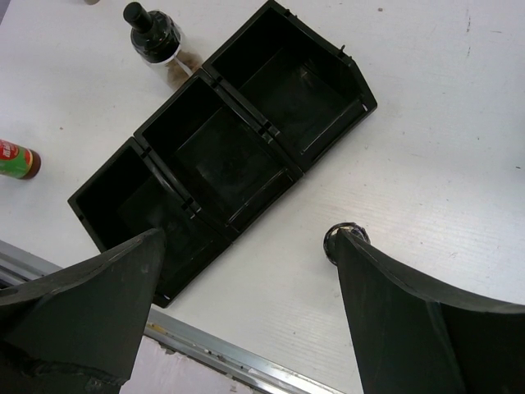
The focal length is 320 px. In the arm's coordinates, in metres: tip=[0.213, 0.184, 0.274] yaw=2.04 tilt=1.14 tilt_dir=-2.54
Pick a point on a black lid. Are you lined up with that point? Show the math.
Black lid: pixel (156, 36)
Spot straight below the gripper: (315, 263)
Offset right in the image ≈ -0.166 m
Offset up in the image ≈ 0.260 m
Image right, in the arm's axes = (cos(yaw), sin(yaw)) = (cos(2.04), sin(2.04)) = (-0.452, 0.892)
Image up, in the arm's axes = (-sin(yaw), cos(yaw)) = (-0.892, -0.452)
Move = offset right × image right + offset up × image up = -0.166 × (-0.452, 0.892) + 0.260 × (-0.892, -0.452) = (-0.157, -0.266) m
Target = tip + move = (0.213, 0.184) + (-0.157, -0.266) = (0.056, -0.082) m
Distance to move = √((-0.157)² + (-0.266)²) = 0.309 m
Lined up (within 0.02 m)? 0.309 ≥ 0.02, so no
